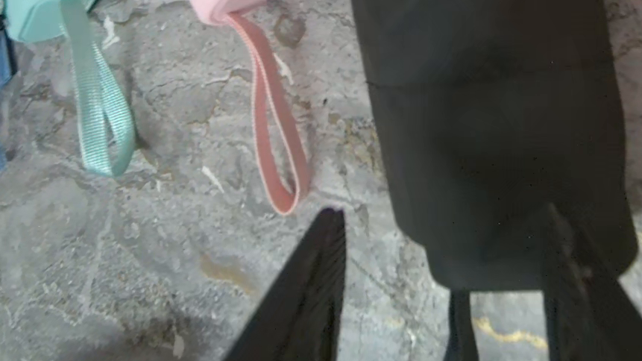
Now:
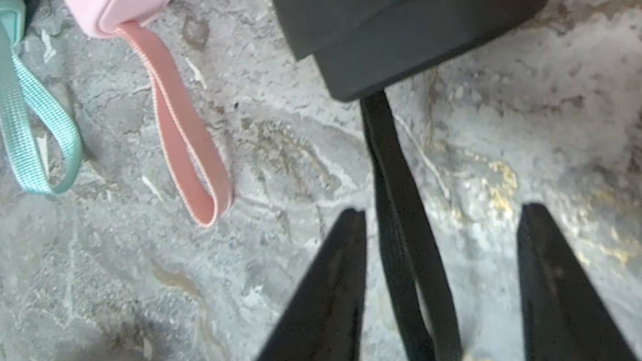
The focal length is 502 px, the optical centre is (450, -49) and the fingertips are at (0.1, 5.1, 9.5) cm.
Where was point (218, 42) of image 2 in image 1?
[312, 41]
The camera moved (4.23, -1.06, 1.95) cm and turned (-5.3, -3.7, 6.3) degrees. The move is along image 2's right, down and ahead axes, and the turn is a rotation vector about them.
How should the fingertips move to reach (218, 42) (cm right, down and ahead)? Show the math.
In image 1: (312, 41)
Lens distortion: small
Corrected for the turn = (312, 41) rotated by (5.3, 3.7, -6.3) degrees = (356, 5)
Disparity in x = 356 - 218 = 138 px
Pixels from centre = 356 - 450 = -94 px
Depth = (focal length * move right - pixels from centre * move ahead) / disparity = (502 * 4.23 - (-94) * 1.95) / 138 = (2123.46 - (-183.3)) / 138 = 2306.76 / 138 = 16.7 cm
Right of the camera ≈ -7.7 cm
Down from the camera ≈ 2.8 cm
From the fingertips = (right, down, depth) - fingertips = (-7.7, 2.8, 16.7) - (0.1, 5.1, 9.5) = (-7.8, -2.3, 7.2) cm
Between the fingers? no
